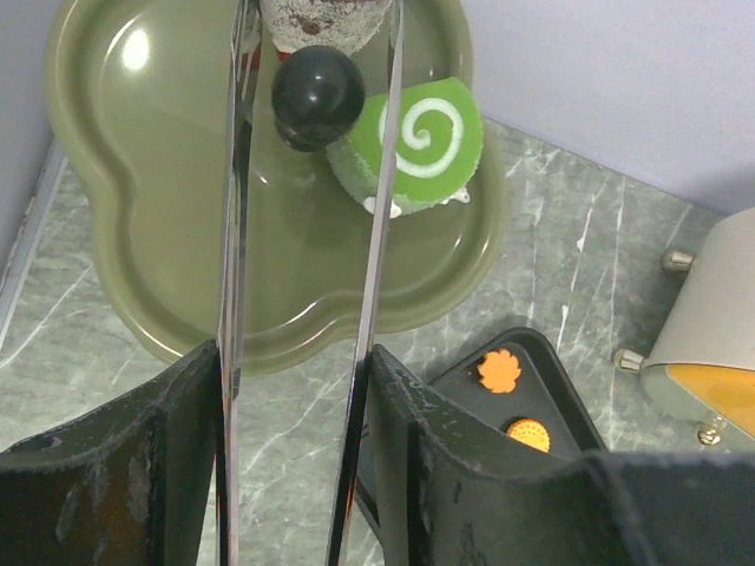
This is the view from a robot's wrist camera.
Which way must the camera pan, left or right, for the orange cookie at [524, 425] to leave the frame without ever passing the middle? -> left
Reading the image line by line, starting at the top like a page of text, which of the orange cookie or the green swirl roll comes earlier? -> the green swirl roll
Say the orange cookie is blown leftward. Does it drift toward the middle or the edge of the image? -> the middle
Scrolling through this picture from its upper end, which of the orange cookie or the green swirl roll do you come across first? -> the green swirl roll
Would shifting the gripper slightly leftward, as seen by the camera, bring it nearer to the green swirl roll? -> no
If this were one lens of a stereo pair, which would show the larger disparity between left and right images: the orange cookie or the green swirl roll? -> the green swirl roll
